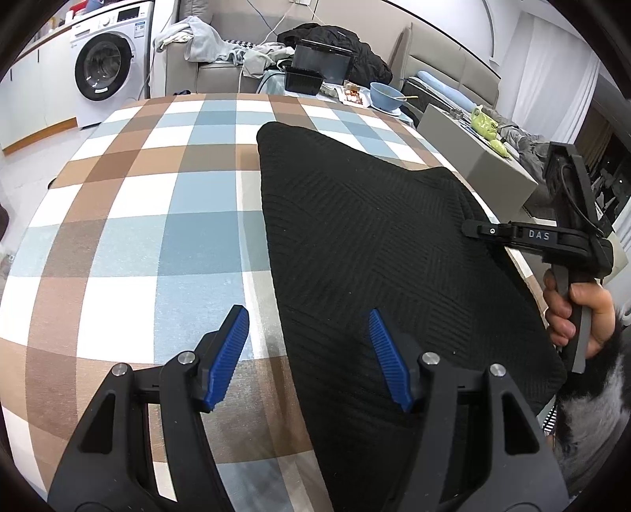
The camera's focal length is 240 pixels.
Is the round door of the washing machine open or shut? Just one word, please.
Shut
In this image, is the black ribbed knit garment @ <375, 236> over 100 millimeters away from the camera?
Yes.
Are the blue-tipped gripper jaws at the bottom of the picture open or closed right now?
Open, with the jaws apart
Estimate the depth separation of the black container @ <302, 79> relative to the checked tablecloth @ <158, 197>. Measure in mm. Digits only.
616
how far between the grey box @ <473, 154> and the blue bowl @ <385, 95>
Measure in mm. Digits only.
536
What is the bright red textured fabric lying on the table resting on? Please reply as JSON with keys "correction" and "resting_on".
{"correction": "The textured fabric is black, not bright red", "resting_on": "a checked tablecloth"}
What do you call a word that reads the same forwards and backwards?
It is called a palindrome.
